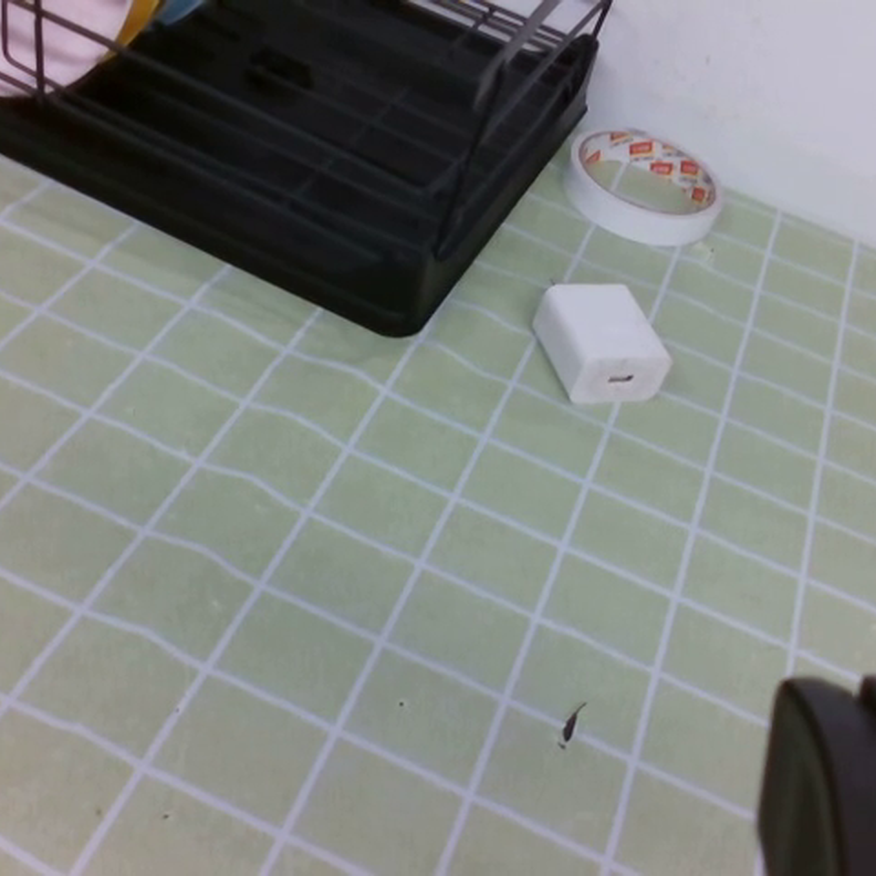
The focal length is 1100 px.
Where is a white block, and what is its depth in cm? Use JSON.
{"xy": [606, 354], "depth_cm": 49.5}
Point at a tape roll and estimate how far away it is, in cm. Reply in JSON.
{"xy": [643, 165], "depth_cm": 66.8}
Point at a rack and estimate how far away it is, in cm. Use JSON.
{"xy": [344, 146], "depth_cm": 59.1}
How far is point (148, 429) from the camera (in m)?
0.438
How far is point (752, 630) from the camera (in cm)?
44.1
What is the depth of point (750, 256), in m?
0.634
